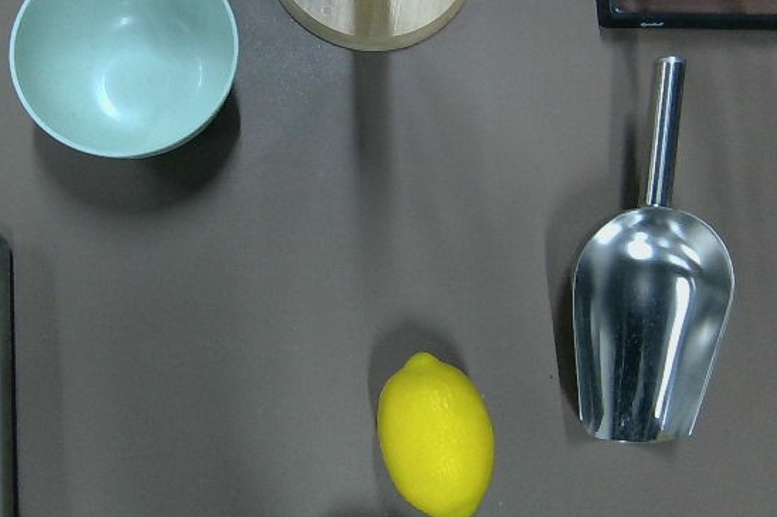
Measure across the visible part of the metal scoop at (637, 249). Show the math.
True size: about 8.5 cm
Opposite edges: (583, 249), (726, 249)
Size in pixels = 726 - 583 = 143 px
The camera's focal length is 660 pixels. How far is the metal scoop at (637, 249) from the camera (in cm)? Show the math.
Distance = focal length * true size / size in pixels = 660 * 8.5 / 143 = 39.2 cm
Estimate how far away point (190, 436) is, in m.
0.402
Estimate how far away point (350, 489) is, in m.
0.400
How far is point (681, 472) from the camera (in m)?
0.410
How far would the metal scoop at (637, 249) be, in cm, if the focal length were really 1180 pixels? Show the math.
Distance = focal length * true size / size in pixels = 1180 * 8.5 / 143 = 70.1 cm
